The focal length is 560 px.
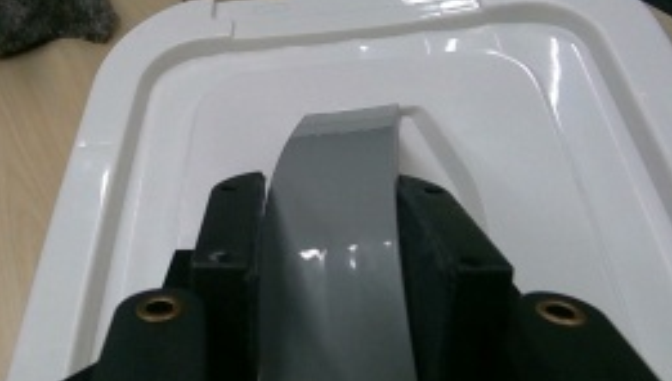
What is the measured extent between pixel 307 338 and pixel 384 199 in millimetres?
26

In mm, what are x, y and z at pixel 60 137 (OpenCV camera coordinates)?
(-202, -39, 389)

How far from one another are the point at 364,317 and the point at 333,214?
1.8 cm

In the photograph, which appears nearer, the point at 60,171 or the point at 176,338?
the point at 176,338

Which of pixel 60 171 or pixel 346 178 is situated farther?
pixel 60 171

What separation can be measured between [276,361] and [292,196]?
2.7cm

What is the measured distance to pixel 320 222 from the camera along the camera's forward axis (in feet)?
0.296

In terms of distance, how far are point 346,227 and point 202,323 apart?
0.032 metres

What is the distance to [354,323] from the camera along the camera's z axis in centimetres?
8.1

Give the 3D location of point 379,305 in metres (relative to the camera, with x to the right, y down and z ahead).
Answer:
(0.006, 0.016, 0.082)

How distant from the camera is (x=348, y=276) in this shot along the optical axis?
0.084m

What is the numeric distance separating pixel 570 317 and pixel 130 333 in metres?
0.053

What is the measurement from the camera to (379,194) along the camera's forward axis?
0.094m

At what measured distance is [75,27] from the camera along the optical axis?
1.484ft

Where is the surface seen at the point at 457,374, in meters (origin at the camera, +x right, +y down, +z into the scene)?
(0.015, 0.024, 0.075)

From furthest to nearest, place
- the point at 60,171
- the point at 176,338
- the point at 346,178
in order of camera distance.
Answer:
the point at 60,171, the point at 346,178, the point at 176,338

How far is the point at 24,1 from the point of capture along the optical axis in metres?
0.428

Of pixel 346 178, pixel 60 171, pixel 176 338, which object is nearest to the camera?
pixel 176 338

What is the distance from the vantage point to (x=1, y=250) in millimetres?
327

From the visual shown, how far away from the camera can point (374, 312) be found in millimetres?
82

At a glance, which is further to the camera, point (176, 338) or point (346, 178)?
point (346, 178)

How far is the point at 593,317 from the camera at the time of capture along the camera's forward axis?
71 mm
